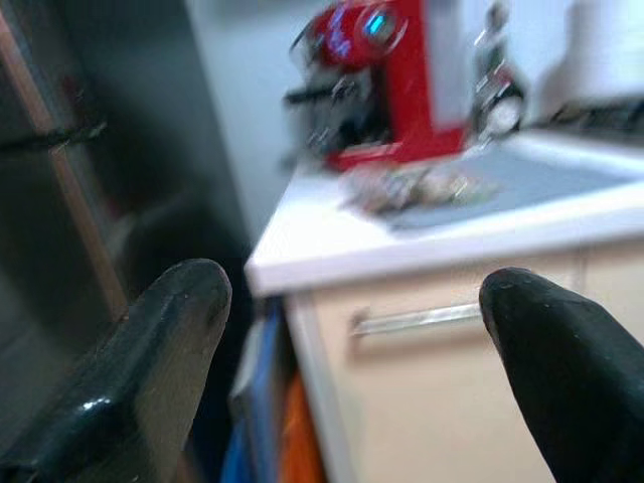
- What's the depth to the point at (575, 254), in cm? Answer in a sentence.
- The estimated depth of the point at (575, 254) from the camera is 39.6 cm.
- I'm trying to figure out if the point at (322, 43) or the point at (270, 344) is closer to the camera. Which? Answer in a sentence.
- For the point at (322, 43) versus the point at (270, 344), closer to the camera is the point at (270, 344).
- Range to the point at (509, 255), in cm? Answer in a sentence.
- The distance between the camera and the point at (509, 255) comes out to 38.5 cm.
- is the point at (559, 432) closer than 20 cm to the camera
Answer yes or no.
- yes
- What's the length of the vector from the point at (270, 344) to the point at (322, 43), in cm? Answer in a sentence.
- The 3D distance between the point at (270, 344) and the point at (322, 43) comes to 47.2 cm.
- please estimate depth for the point at (514, 51)
Report lengths in cm. Answer in a sentence.
- The distance between the lens and the point at (514, 51) is 83.6 cm.
